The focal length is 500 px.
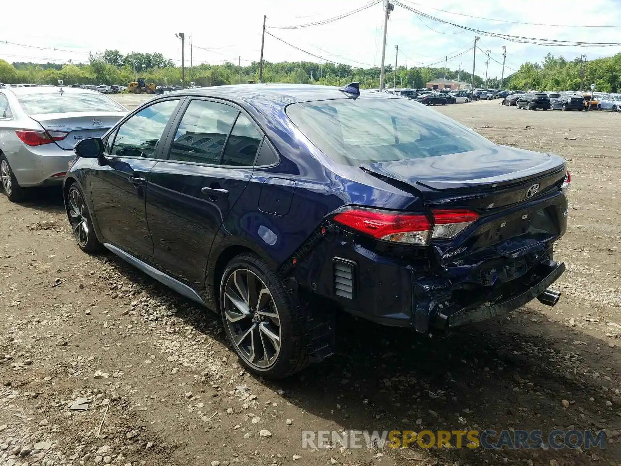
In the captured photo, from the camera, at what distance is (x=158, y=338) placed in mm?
3631

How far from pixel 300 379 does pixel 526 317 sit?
74.3 inches

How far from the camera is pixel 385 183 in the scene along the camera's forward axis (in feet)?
7.93

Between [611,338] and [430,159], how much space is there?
1959mm

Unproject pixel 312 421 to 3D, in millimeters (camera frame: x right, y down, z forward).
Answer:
(10, 1027, 2715)

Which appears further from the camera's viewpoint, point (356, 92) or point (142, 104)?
point (142, 104)

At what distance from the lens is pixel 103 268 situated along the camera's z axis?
4.95 m

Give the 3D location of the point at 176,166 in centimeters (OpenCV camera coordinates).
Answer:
(-95, -47, 352)

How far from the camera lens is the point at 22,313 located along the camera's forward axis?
157 inches

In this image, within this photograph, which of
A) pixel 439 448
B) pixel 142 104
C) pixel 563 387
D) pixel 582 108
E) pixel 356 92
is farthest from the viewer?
pixel 582 108

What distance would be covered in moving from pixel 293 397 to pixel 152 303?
5.94 ft

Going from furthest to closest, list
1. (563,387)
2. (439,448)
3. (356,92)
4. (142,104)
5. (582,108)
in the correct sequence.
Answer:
(582,108) > (142,104) > (356,92) > (563,387) > (439,448)

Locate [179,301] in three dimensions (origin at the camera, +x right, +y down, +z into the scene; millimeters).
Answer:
(-1108, 581, 4219)

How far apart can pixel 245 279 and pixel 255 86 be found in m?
1.50

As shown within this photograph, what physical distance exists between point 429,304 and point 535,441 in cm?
93

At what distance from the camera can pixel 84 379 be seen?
3.12m

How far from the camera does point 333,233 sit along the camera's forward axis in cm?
246

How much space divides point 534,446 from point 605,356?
1.18 m

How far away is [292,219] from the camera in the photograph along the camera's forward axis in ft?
8.66

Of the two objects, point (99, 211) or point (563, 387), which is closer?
point (563, 387)

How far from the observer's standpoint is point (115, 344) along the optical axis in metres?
3.55

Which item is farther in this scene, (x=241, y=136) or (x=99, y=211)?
(x=99, y=211)

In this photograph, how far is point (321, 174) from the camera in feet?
8.53
